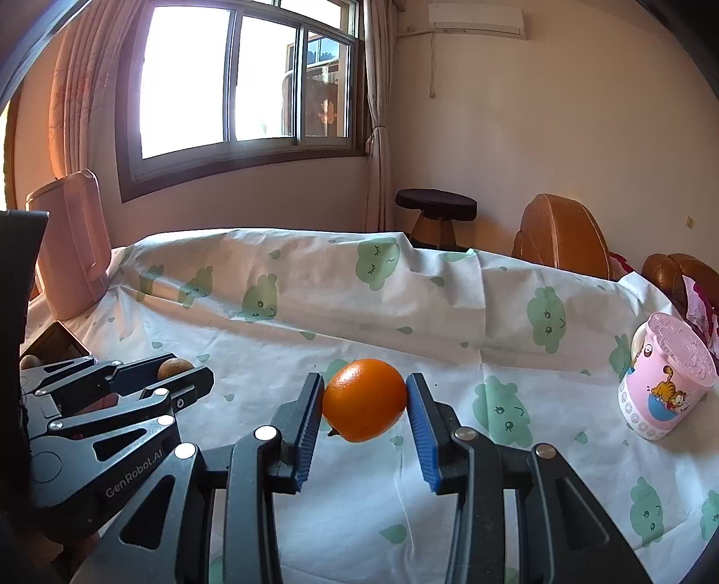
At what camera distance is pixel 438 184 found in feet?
6.90

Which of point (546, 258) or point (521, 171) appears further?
point (521, 171)

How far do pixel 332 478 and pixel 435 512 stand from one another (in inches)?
2.45

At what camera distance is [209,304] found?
26.5 cm

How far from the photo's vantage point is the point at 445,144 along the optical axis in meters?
1.91

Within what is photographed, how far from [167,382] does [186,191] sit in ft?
4.04

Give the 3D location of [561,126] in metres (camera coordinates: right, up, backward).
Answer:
(1.544, 1.418, -1.350)

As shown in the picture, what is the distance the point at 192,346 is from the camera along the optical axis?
22.5 centimetres

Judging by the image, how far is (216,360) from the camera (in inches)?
8.39

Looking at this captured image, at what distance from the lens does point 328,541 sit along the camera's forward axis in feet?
0.34

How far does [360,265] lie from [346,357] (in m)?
0.09

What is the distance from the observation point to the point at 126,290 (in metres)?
0.29

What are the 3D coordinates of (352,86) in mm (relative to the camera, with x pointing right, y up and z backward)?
(-74, 1718, -1617)

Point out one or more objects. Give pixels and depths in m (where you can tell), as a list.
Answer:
- pink cartoon mug [659,395]
- orange [364,404]: 0.105 m

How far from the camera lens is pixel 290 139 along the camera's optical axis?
1446 millimetres

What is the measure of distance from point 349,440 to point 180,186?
1.29 metres

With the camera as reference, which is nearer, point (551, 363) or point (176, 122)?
point (551, 363)
